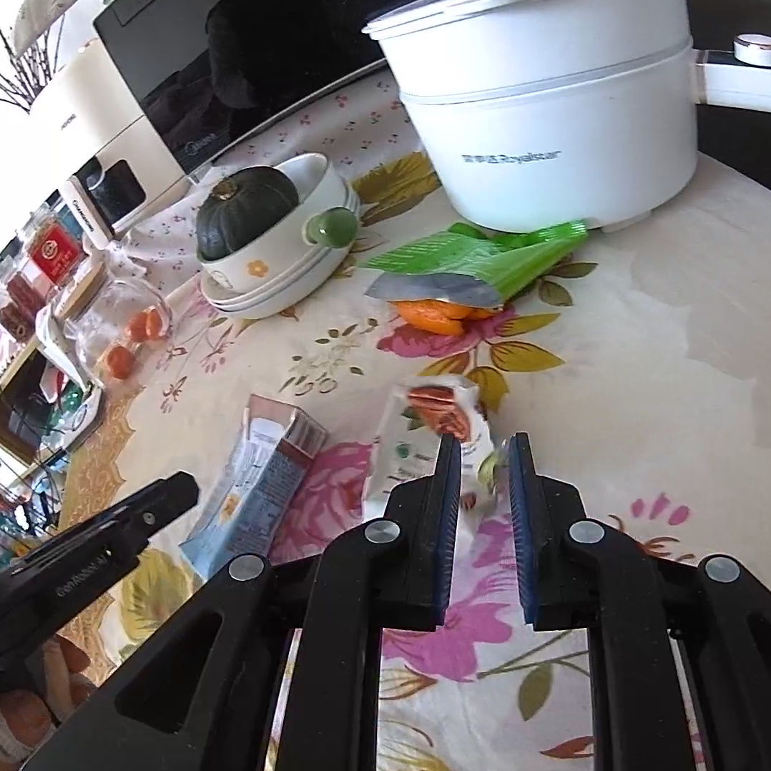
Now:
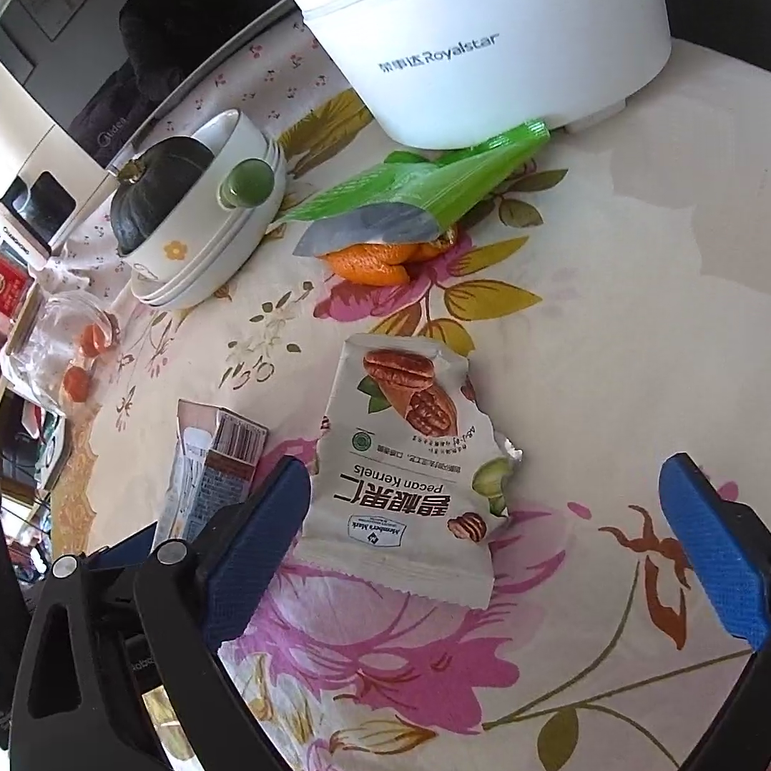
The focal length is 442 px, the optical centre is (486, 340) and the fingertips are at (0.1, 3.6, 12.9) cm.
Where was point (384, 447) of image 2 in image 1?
[420, 454]
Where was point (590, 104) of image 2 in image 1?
[622, 213]
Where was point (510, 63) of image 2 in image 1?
[566, 173]
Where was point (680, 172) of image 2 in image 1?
[684, 277]
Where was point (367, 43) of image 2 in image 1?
[455, 137]
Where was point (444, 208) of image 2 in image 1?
[503, 285]
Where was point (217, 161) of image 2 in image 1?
[307, 201]
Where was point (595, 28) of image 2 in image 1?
[634, 153]
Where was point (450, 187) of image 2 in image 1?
[510, 270]
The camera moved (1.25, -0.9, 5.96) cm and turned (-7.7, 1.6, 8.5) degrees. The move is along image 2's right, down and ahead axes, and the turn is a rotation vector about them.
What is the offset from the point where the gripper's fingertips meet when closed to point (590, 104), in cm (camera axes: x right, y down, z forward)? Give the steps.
Match in image 1: (622, 213)
Lens distortion: too large to triangulate
Depth ≈ 20.7 cm
Right of the camera ≈ 5.5 cm
Down from the camera ≈ -12.5 cm
Offset = (right, down, depth) - fingertips = (5.5, -12.5, 20.7) - (0.1, 3.6, 12.9) = (5.4, -16.1, 7.8) cm
Is that point where the fingertips would close? no
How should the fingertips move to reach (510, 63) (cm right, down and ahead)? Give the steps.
Match in image 1: (566, 173)
Lens distortion: too large to triangulate
Depth ≈ 18.1 cm
Right of the camera ≈ 1.1 cm
Down from the camera ≈ -13.2 cm
Offset = (right, down, depth) - fingertips = (1.1, -13.2, 18.1) - (0.1, 3.6, 12.9) = (1.0, -16.8, 5.2) cm
Is that point where the fingertips would close? no
